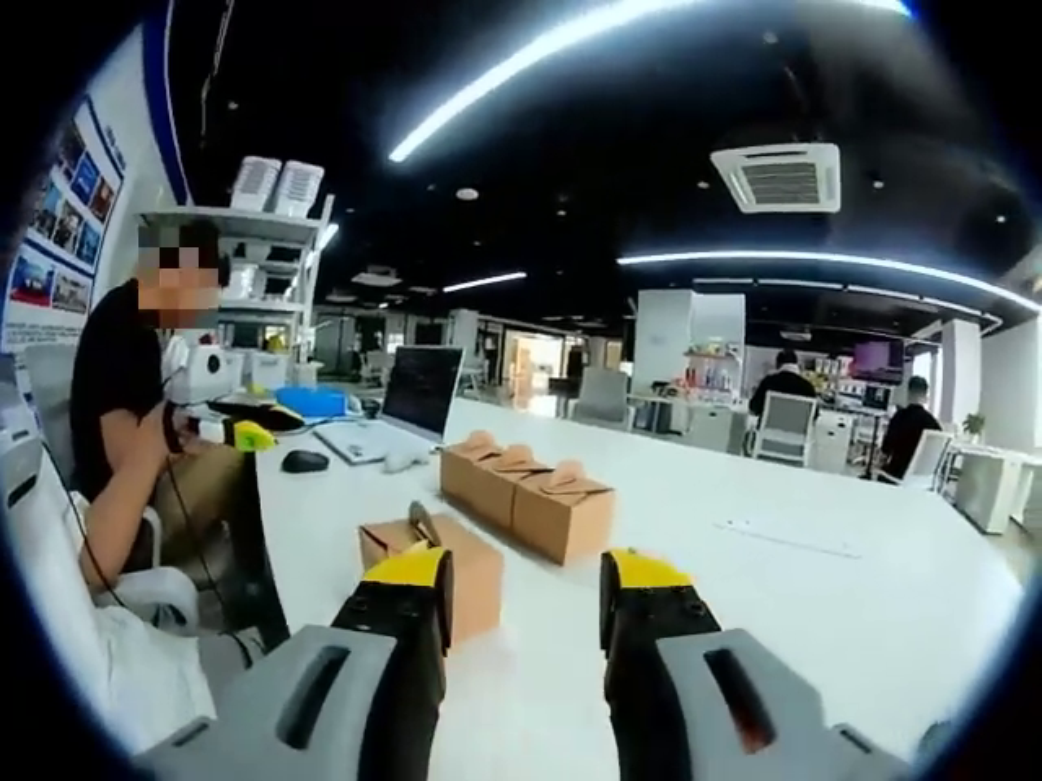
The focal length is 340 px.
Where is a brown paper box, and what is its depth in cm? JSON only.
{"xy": [461, 459], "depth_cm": 52.5}
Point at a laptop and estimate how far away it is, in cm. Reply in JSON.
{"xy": [425, 373], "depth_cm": 91.5}
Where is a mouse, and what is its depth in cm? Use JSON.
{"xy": [298, 462], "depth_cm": 53.5}
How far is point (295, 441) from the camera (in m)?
0.705
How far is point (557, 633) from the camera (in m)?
0.255
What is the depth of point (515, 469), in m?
0.474
